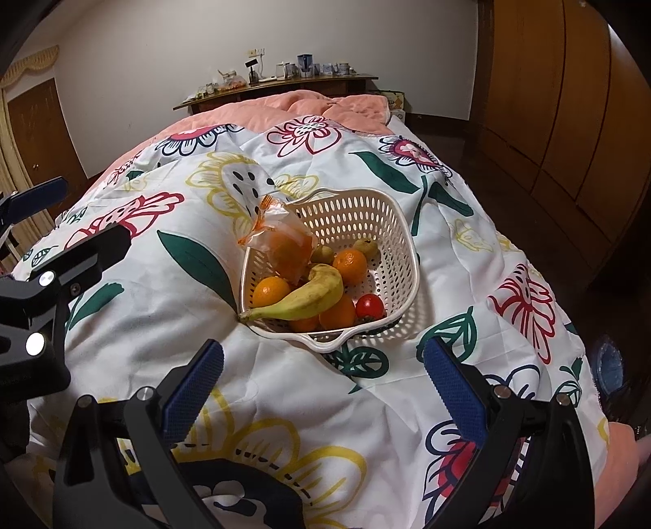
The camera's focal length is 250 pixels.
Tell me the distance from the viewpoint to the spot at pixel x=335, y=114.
Looks like 81.7 centimeters.

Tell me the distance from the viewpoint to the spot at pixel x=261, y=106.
Looks like 74.6 centimeters.

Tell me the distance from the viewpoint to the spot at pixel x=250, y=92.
Looks like 192.6 centimeters.

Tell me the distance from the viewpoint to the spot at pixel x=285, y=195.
Looks like 39.7 centimeters.

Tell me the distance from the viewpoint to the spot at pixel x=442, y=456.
Looks like 14.1 centimeters.

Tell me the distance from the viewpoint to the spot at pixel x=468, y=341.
Looks like 17.1 centimeters.

